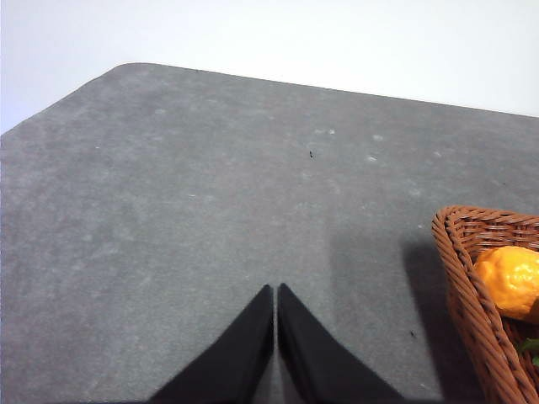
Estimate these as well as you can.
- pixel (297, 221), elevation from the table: 0.0 in
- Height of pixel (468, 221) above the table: 2.3 in
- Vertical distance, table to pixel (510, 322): 0.6 in
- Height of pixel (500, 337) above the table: 2.6 in
